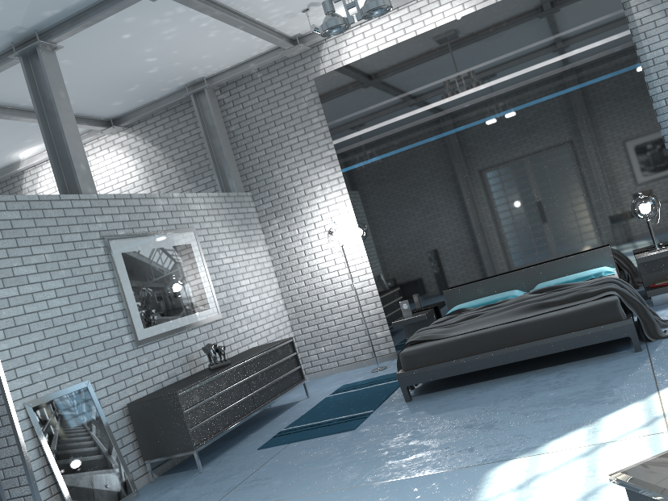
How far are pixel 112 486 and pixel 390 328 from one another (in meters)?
3.97

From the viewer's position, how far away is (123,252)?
645 cm

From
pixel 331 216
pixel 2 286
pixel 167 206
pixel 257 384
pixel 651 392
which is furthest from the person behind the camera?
pixel 331 216

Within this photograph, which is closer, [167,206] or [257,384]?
[257,384]

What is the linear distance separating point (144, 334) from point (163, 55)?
3178 mm

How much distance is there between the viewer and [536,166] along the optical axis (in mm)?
7717

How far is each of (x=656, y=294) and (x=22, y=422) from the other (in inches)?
225

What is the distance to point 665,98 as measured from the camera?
736 centimetres

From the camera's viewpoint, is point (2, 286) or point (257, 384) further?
point (257, 384)

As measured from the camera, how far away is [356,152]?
843cm

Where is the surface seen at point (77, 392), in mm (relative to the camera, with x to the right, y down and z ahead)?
(-1963, 1089, 5480)

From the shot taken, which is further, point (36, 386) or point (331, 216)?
point (331, 216)

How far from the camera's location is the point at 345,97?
8418 millimetres

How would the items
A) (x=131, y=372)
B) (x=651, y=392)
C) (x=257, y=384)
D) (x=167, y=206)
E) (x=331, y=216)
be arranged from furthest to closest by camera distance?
(x=331, y=216)
(x=167, y=206)
(x=257, y=384)
(x=131, y=372)
(x=651, y=392)

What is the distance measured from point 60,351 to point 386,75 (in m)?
4.75

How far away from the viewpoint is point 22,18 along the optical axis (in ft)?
19.7

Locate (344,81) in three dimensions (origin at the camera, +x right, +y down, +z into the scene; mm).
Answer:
(128, -1982, 8410)

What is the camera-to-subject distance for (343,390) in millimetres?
7419

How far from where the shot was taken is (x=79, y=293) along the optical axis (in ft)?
19.1

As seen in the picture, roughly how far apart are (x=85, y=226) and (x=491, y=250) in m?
4.29

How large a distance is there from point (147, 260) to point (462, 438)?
3600mm

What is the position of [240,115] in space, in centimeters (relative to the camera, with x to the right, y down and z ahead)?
(-119, -171, 910)

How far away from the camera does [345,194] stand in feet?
28.5
